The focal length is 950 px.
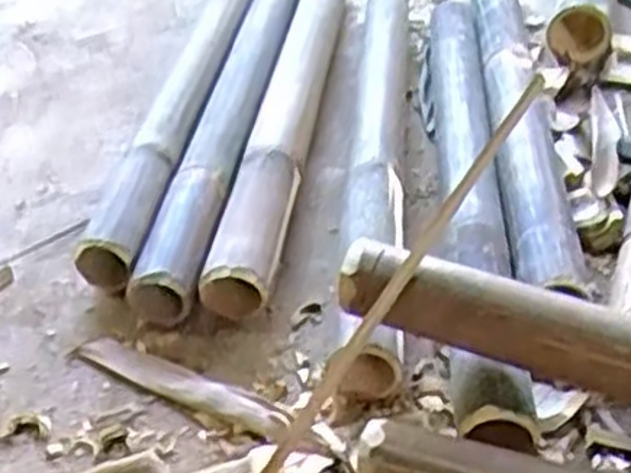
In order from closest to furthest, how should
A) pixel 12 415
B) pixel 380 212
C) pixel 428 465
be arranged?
1. pixel 428 465
2. pixel 12 415
3. pixel 380 212

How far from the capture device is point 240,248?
764 millimetres

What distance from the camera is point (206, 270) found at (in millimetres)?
757

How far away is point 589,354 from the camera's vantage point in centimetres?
59.0

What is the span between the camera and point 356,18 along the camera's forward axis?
1159 mm

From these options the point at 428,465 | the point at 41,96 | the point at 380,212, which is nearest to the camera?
the point at 428,465

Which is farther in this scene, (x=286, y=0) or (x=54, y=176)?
(x=286, y=0)

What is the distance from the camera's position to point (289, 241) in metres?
0.85

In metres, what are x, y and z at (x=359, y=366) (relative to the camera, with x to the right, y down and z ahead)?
(0.032, 0.095, 0.694)

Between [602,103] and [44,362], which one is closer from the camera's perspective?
[44,362]

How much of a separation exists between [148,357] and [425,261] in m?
0.25

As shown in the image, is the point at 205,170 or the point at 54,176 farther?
the point at 54,176

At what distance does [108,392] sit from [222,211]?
18.6 cm

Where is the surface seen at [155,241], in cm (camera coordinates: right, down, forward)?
(-13.0, 0.4, 77.8)

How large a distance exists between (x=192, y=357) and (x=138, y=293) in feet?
0.22

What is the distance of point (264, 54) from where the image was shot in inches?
40.62

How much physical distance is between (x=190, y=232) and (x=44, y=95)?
0.37 meters

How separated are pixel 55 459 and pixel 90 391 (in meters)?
0.07

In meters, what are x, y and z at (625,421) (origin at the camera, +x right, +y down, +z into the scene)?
(0.223, 0.133, 0.684)

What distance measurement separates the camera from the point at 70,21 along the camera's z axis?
3.918 feet

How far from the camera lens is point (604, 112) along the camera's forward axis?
953 millimetres

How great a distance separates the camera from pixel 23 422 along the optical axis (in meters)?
0.70

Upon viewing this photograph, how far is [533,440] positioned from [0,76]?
75.8 centimetres
